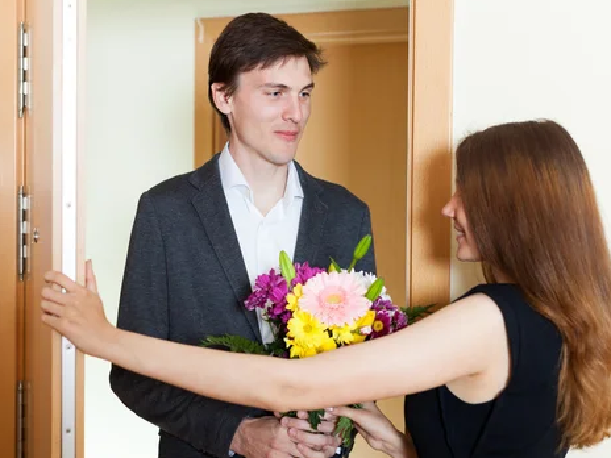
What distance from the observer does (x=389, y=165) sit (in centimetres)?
292

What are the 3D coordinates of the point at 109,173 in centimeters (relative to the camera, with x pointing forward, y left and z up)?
(309, 93, 27)

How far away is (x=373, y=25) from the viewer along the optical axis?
2795mm

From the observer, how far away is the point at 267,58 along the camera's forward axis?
1407 mm

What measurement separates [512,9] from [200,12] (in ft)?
6.33

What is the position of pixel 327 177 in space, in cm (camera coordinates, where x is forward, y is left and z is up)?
(297, -10, 23)

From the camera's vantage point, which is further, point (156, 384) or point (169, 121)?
point (169, 121)

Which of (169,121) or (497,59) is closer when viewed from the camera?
(497,59)

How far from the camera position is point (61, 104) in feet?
3.38

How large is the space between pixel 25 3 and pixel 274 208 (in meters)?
0.74

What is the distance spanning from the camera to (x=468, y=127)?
4.41ft

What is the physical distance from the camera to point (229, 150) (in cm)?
149

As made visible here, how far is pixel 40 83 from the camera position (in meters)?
1.28

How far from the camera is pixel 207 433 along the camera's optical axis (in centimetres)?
120

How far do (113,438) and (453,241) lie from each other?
2430 millimetres

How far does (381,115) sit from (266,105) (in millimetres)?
1599

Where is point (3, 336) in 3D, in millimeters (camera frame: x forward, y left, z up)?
(1515, 709, -252)

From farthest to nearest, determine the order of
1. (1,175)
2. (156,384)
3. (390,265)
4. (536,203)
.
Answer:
(390,265) > (1,175) > (156,384) > (536,203)

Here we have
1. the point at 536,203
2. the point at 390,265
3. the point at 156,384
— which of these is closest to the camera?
the point at 536,203

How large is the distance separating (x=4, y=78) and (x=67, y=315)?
0.75 metres

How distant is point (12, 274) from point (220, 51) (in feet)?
2.29

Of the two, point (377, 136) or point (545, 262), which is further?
point (377, 136)

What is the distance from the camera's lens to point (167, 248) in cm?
131
